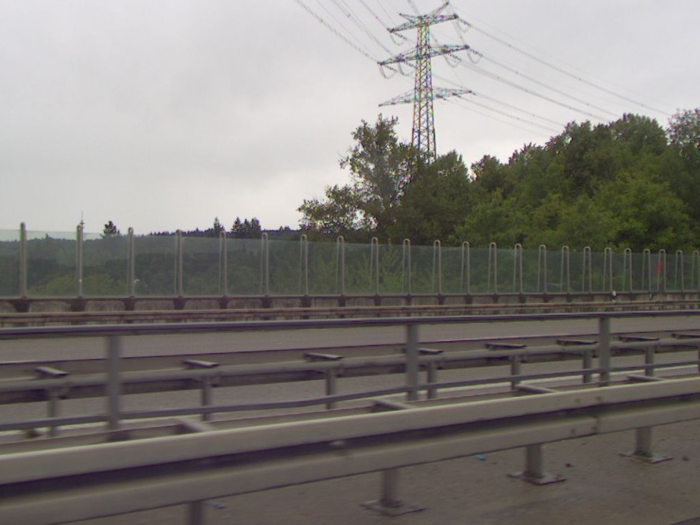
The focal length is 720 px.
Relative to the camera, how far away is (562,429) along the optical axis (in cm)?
494

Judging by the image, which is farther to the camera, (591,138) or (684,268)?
(591,138)

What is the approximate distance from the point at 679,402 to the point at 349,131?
62499 millimetres

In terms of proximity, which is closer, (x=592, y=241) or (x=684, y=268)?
(x=592, y=241)

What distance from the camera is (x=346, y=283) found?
38146mm

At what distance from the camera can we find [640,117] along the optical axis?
3205 inches

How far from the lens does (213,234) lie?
28.0 m

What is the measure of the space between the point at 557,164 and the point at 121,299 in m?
47.3

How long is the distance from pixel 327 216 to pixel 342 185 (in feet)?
10.3

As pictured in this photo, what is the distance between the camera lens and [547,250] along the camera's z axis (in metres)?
49.0

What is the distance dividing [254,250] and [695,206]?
40710mm

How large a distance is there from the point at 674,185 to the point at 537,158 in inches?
583

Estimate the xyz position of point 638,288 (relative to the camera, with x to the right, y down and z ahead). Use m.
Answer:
(16.98, 1.49, 47.45)

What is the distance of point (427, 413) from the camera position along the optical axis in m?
4.05

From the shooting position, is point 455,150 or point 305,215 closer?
point 305,215

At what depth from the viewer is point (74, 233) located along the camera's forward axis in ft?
80.2

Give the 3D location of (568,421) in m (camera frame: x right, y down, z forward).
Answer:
(1.36, 0.98, 4.96)

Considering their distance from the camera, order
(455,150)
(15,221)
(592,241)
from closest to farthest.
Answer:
(15,221) → (592,241) → (455,150)

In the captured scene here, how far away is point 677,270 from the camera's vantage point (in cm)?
5050

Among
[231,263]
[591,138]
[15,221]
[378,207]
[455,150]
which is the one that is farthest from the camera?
[455,150]

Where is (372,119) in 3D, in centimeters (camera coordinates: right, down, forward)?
(173, -1211, 6516)

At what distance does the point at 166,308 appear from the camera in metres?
25.3

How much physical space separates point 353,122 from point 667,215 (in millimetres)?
25892
